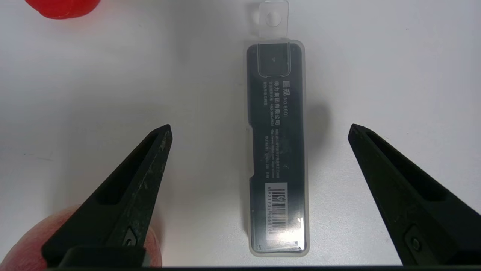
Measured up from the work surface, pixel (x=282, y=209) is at 0.6 in.
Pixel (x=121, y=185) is 3.3 in above the work surface.
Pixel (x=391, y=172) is 3.0 in above the work surface.
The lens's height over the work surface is 6.4 in.
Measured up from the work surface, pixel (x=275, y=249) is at 0.6 in.
